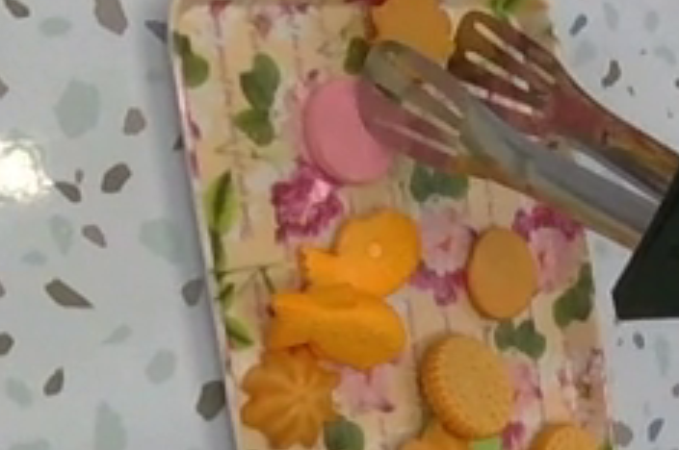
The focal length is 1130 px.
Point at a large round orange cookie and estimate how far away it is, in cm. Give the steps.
Location: (463, 370)
Edges: (466, 338), (466, 437)
Size in the image = 437 - 338 = 99 px
Physical size ≈ 4.4 cm
Distance = focal length · physical size / size in the image = 1130 · 4.4 / 99 = 50.2 cm
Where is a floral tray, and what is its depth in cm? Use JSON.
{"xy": [258, 36], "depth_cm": 44.8}
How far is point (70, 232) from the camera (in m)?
0.399
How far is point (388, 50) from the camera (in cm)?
46.7
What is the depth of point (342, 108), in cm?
46.6
